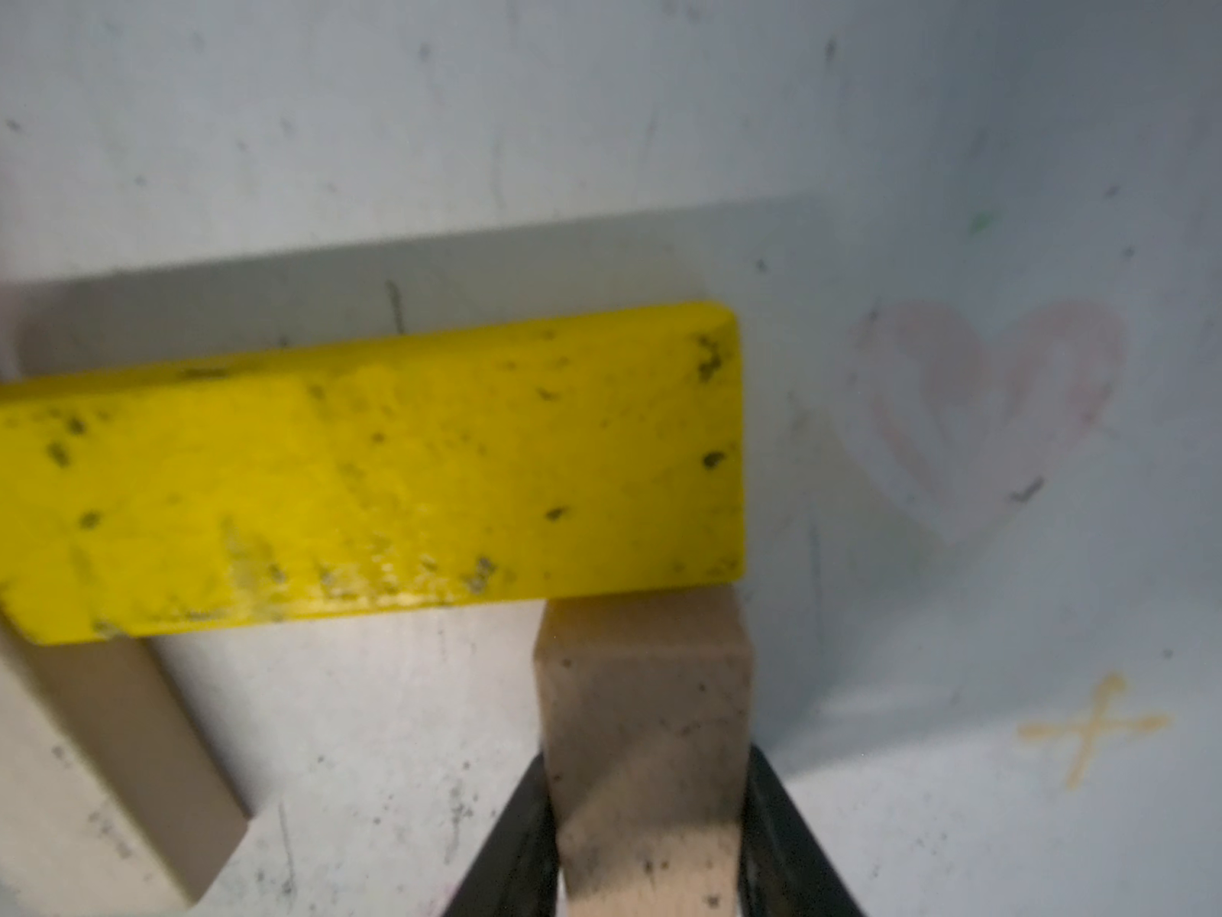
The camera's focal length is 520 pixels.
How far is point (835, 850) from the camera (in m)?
0.10
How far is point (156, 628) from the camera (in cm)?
6.4
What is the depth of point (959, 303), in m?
0.06
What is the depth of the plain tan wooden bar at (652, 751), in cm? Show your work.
True span ≈ 2.9 cm
Edges: (541, 751), (750, 751)
Span in the image = 750 − 541 = 209 px
Depth = focal length × true span / span in the image = 520 × 2.9 / 209 = 7.2 cm
